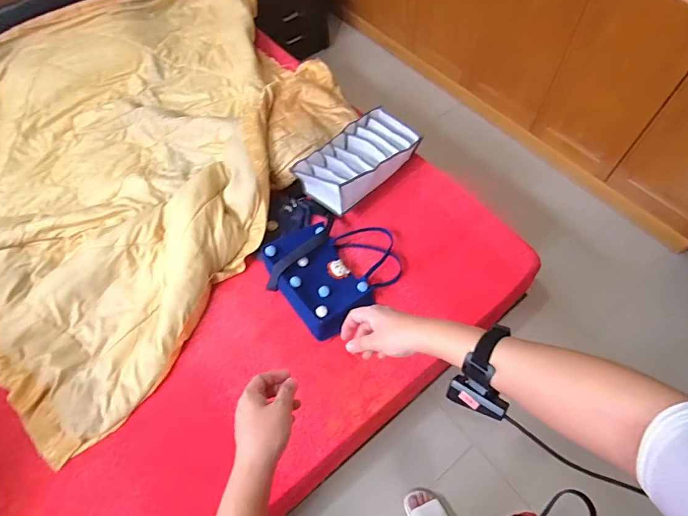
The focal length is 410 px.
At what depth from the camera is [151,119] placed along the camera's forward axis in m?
1.548

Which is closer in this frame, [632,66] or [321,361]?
[321,361]

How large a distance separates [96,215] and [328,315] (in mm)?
890

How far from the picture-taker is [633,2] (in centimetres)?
139.1

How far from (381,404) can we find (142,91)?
155.9 cm

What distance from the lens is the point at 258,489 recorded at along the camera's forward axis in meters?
0.428

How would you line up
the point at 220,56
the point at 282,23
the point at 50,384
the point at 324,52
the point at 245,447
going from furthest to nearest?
the point at 324,52 → the point at 282,23 → the point at 220,56 → the point at 50,384 → the point at 245,447

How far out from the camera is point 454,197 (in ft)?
4.295

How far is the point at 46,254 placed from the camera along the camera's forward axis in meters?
1.297

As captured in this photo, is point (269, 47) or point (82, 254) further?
point (269, 47)

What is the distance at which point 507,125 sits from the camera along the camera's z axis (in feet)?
6.897

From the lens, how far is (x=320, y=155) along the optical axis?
50.54 inches

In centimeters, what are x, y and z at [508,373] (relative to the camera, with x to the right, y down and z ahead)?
(17.8, 12.5, 43.9)

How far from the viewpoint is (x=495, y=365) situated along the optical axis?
452 mm

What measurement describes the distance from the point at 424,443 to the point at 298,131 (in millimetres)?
1154

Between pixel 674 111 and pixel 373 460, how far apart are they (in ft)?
5.384

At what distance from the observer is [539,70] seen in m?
1.814

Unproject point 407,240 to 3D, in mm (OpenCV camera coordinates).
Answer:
(197, -55, 1264)

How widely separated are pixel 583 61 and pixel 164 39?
5.939ft

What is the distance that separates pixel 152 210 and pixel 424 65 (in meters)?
1.789

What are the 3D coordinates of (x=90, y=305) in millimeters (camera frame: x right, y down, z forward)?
(-743, 139, 1195)

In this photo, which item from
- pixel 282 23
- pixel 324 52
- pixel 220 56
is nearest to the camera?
pixel 220 56

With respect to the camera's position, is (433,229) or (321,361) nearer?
(321,361)
